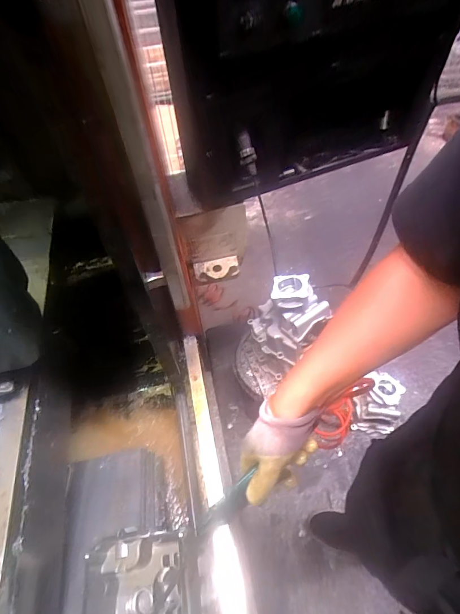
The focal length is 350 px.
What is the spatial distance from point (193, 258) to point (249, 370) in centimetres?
45.3

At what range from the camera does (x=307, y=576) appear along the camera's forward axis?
1.08m

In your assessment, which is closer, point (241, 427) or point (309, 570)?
point (309, 570)

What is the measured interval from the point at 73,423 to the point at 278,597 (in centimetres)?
80.1

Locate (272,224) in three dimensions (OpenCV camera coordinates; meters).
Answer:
(0.285, -0.549, 2.347)

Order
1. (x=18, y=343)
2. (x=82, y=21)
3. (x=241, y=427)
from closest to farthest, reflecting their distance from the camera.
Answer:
(x=82, y=21) < (x=18, y=343) < (x=241, y=427)

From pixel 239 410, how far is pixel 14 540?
0.93 meters

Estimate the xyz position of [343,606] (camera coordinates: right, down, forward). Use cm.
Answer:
(33.1, 87.5, 102.8)

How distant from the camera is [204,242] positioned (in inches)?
32.50

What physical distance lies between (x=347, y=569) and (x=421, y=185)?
3.958 feet

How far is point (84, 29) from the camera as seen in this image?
13.32 inches

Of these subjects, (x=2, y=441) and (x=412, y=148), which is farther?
(x=412, y=148)

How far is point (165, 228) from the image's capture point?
0.55 meters

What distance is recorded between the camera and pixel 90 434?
3.422 feet

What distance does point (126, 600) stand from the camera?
2.242 ft

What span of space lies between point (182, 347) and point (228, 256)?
32.4 centimetres

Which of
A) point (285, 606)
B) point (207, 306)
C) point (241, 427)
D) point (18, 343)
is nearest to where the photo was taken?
point (18, 343)

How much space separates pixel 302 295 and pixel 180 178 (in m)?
0.41

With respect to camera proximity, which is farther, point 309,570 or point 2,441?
point 309,570

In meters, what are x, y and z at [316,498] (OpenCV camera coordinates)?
(0.294, 0.655, 1.201)

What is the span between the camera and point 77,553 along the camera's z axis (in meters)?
0.77

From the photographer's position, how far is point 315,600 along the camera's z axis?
3.415 ft

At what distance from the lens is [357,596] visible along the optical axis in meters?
1.04
